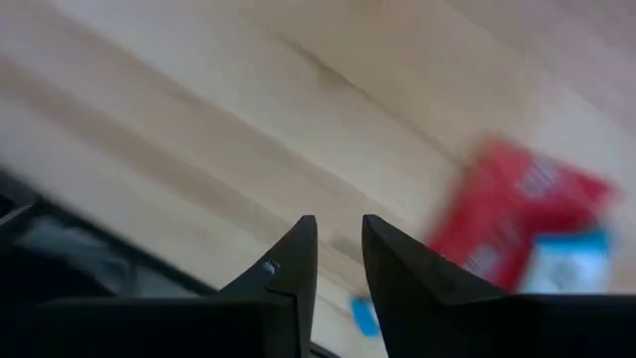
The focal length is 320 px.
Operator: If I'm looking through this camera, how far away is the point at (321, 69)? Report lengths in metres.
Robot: 0.142
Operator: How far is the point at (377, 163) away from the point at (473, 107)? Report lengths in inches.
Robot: 1.9
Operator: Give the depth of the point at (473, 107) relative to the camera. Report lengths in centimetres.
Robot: 13.4
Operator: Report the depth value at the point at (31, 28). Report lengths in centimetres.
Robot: 16.7
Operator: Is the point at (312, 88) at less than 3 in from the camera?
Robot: no
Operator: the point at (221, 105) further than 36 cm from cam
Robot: no
